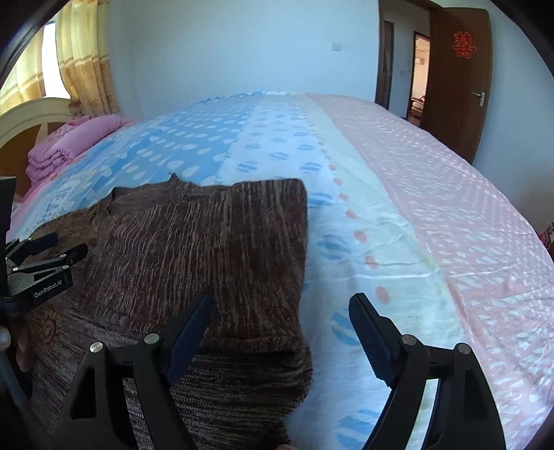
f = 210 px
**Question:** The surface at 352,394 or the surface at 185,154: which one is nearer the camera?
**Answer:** the surface at 352,394

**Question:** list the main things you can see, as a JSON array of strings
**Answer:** ["dark brown garment", "bed with patterned covers", "pink pillow or folded cloth", "headboard", "yellow curtain", "open brown door", "red door decoration", "black gripper fingers", "black camera-like device"]

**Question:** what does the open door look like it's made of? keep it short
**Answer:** wood, by the look of it

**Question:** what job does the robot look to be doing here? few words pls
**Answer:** folding a garment on a bed

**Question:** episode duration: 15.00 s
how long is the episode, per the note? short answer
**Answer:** 15.00 s

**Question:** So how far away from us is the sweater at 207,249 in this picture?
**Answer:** 16.9 cm

